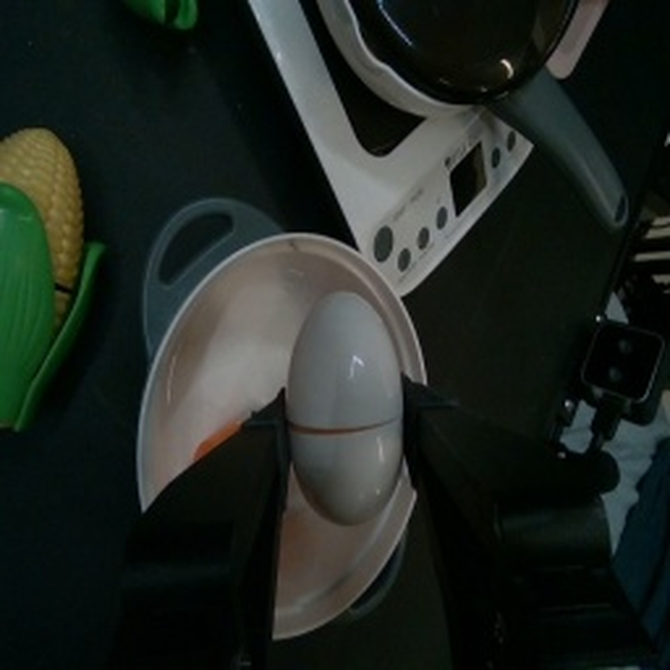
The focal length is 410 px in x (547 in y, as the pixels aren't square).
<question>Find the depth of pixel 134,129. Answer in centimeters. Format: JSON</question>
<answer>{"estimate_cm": 16.1}</answer>
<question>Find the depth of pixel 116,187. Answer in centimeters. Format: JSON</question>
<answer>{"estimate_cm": 16.2}</answer>
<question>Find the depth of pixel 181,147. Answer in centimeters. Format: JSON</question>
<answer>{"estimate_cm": 16.8}</answer>
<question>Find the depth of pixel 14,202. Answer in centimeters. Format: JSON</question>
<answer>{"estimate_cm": 11.8}</answer>
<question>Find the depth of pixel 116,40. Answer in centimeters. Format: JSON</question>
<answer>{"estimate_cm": 15.8}</answer>
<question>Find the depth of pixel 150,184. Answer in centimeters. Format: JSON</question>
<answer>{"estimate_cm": 16.5}</answer>
